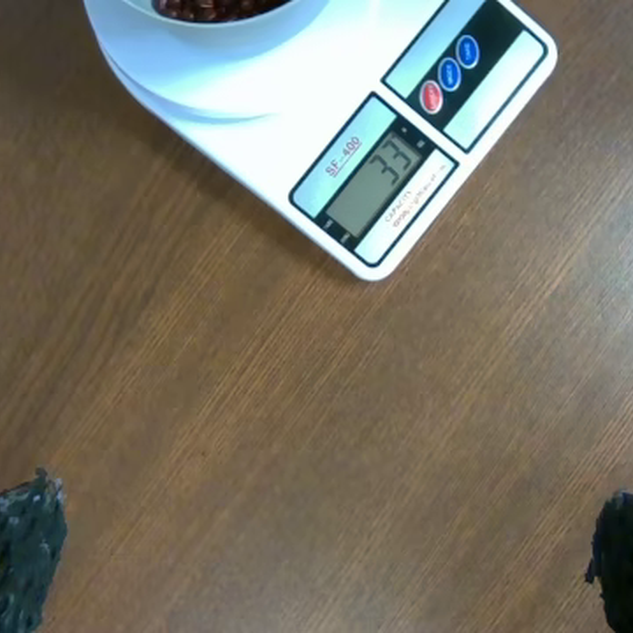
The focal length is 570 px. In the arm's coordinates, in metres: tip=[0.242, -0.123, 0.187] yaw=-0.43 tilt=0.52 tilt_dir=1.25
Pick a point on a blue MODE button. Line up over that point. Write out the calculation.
Blue MODE button: pixel (468, 44)
Spot straight below the gripper: (359, 408)
Gap right in the picture: about 0.054 m
Gap up in the picture: about 0.181 m
Picture right, in the arm's axes = (cos(yaw), sin(yaw)) = (cos(-0.43), sin(-0.43)) = (0.909, -0.417)
Picture up, in the arm's axes = (-sin(yaw), cos(yaw)) = (0.417, 0.909)
Move = gap right * picture right + gap up * picture up = 0.054 * (0.909, -0.417) + 0.181 * (0.417, 0.909) = (0.125, 0.142) m
Goal = tip + move = (0.242, -0.123) + (0.125, 0.142) = (0.367, 0.019) m
Length of the move = sqrt(0.125^2 + 0.142^2) = 0.189 m
Lined up to begin with (within 0.02 m)? 0.189 >= 0.02, so no
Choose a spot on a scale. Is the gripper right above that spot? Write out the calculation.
Scale: pixel (350, 116)
Spot straight below the gripper: (359, 408)
Gap right in the picture: about -0.004 m
Gap up in the picture: about 0.143 m
Picture right, in the arm's axes = (cos(yaw), sin(yaw)) = (cos(-0.43), sin(-0.43)) = (0.909, -0.417)
Picture up, in the arm's axes = (-sin(yaw), cos(yaw)) = (0.417, 0.909)
Move = gap right * picture right + gap up * picture up = -0.004 * (0.909, -0.417) + 0.143 * (0.417, 0.909) = (0.056, 0.132) m
Goal = tip + move = (0.242, -0.123) + (0.056, 0.132) = (0.298, 0.009) m
Length of the move = sqrt(0.056^2 + 0.132^2) = 0.143 m
Lined up (within 0.02 m)? 0.143 >= 0.02, so no
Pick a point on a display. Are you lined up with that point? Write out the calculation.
Display: pixel (394, 159)
Spot straight below the gripper: (359, 408)
Gap right in the picture: about 0.017 m
Gap up in the picture: about 0.123 m
Picture right, in the arm's axes = (cos(yaw), sin(yaw)) = (cos(-0.43), sin(-0.43)) = (0.909, -0.417)
Picture up, in the arm's axes = (-sin(yaw), cos(yaw)) = (0.417, 0.909)
Move = gap right * picture right + gap up * picture up = 0.017 * (0.909, -0.417) + 0.123 * (0.417, 0.909) = (0.067, 0.105) m
Goal = tip + move = (0.242, -0.123) + (0.067, 0.105) = (0.309, -0.018) m
Length of the move = sqrt(0.067^2 + 0.105^2) = 0.125 m
Lined up (within 0.02 m)? 0.125 >= 0.02, so no
